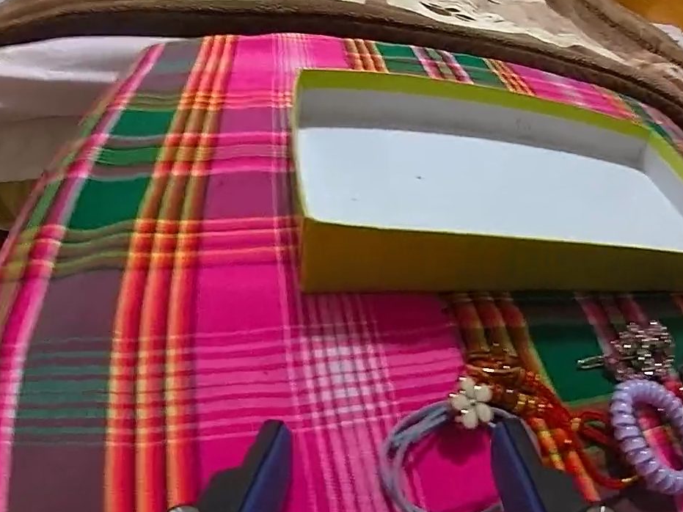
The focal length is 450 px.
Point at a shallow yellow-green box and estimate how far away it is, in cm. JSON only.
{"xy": [426, 184], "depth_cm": 22.8}
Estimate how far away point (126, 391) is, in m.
0.129
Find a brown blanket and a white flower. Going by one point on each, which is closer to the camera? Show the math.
Brown blanket: pixel (544, 15), depth ≈ 111.5 cm
White flower: pixel (471, 399), depth ≈ 14.0 cm
Depths: 14.0 < 111.5
Closer: white flower
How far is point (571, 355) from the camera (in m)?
0.178
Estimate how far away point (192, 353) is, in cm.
14.3
